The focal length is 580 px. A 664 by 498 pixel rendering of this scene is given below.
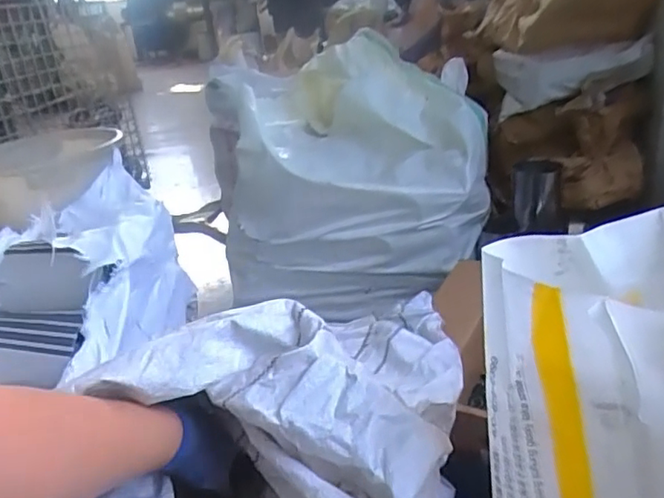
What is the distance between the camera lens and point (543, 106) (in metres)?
1.529

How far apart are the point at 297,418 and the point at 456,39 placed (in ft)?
5.291

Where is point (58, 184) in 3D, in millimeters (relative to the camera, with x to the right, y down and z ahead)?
(-651, -153, 1380)

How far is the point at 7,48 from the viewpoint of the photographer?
2.012m

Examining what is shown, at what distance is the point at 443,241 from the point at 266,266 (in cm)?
37.9

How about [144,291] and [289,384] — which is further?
[144,291]

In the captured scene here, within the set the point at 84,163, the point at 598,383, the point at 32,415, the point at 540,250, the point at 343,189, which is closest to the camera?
the point at 598,383

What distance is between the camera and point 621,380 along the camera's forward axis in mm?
359

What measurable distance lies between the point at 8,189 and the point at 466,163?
3.507 feet

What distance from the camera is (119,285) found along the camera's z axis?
2.520 ft

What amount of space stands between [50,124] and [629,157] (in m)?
1.960

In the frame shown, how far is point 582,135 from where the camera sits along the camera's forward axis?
1.487 metres

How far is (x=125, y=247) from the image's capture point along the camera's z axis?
2.684ft

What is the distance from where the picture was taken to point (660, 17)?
4.678 ft

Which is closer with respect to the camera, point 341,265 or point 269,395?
point 269,395

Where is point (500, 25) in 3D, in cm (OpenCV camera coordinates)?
(49.7, -66.0, 171.6)

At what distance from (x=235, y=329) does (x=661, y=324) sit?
36.4 centimetres

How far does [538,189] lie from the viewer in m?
1.412

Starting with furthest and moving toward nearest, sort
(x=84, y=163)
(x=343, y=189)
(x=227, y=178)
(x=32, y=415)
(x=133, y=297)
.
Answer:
1. (x=227, y=178)
2. (x=84, y=163)
3. (x=343, y=189)
4. (x=133, y=297)
5. (x=32, y=415)

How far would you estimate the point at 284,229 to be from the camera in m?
1.188

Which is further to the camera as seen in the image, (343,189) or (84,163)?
(84,163)

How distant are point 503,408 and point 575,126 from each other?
1.240 m

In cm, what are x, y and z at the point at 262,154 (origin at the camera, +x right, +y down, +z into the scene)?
(-13.5, -18.3, 113.2)
